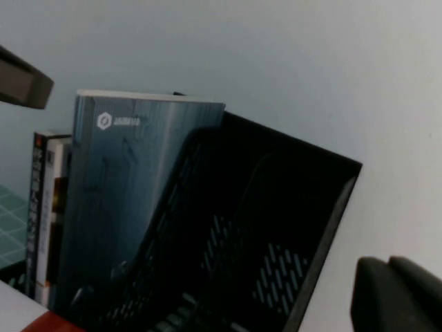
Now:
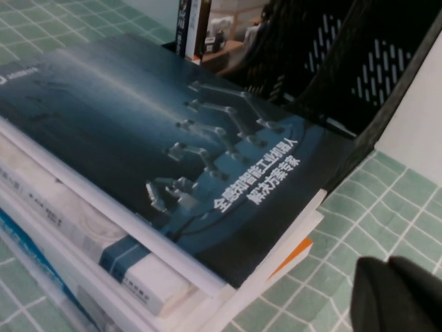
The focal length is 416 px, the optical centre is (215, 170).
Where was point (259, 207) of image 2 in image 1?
out of view
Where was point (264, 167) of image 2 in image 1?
out of view
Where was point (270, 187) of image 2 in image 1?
out of view
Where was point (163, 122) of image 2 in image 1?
out of view
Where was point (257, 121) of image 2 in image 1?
out of view
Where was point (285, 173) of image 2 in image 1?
out of view
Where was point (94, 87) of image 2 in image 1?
out of view
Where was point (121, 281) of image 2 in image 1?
out of view
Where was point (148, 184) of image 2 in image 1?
out of view
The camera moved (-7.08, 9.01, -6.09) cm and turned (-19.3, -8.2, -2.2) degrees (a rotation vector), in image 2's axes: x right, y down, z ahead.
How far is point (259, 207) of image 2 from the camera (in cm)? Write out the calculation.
In image 1: out of view, so can't triangulate
Depth by eye ≈ 29.4 cm
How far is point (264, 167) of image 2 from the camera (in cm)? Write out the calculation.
In image 1: out of view, so can't triangulate
Depth by eye ≈ 32.5 cm
